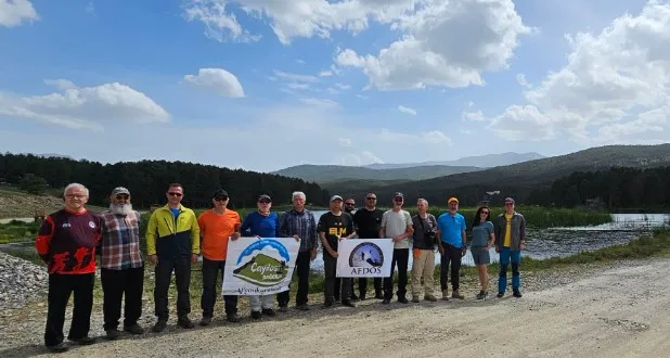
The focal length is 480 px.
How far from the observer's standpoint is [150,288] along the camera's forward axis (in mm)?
14531

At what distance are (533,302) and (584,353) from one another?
11.3ft

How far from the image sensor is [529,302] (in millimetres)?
10148

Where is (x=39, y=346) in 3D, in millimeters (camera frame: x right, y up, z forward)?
(-4470, -2534, 7211)

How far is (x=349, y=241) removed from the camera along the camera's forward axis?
9812mm

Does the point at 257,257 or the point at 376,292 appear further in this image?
the point at 376,292

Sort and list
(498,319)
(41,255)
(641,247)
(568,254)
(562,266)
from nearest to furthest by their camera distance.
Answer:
(41,255) → (498,319) → (562,266) → (641,247) → (568,254)

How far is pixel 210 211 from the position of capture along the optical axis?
8.34 metres

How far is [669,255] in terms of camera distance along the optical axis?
1941 centimetres

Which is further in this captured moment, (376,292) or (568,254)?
(568,254)

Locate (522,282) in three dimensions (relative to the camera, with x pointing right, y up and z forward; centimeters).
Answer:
(516, -286, 1316)

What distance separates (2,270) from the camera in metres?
15.7

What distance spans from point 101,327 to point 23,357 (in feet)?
6.90

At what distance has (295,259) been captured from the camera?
9375 millimetres

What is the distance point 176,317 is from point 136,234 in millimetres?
2476

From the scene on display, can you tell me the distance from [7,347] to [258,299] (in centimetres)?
398

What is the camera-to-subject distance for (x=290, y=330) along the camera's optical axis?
793 cm

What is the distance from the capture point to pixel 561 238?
39469mm

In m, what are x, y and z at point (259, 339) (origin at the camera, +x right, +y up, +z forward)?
(-1.18, -2.50, 7.44)

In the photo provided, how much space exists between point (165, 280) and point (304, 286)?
2905 millimetres

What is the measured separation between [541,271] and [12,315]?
14.8 m

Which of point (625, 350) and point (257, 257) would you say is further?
point (257, 257)

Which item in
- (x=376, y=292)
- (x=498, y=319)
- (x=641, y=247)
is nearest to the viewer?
(x=498, y=319)
